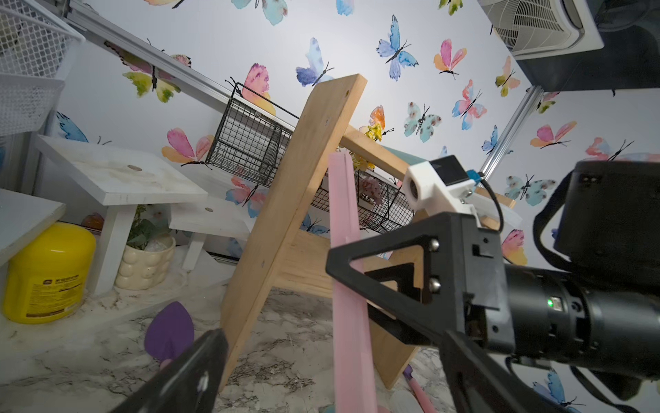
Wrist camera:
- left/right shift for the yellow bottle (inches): left: 13.8
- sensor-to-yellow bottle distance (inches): 12.1
